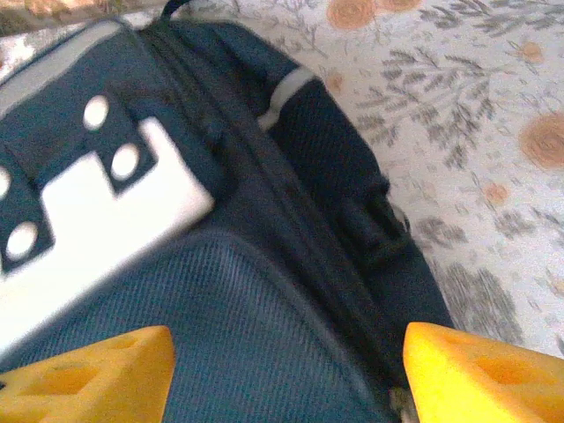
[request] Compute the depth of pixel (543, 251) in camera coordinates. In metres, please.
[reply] 0.210 m
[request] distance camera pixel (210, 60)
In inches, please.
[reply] 8.5 in
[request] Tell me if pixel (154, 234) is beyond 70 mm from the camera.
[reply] Yes
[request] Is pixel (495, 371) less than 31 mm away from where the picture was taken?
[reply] No
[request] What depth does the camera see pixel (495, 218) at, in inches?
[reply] 8.7 in
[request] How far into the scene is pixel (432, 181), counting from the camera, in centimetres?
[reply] 23.5 cm
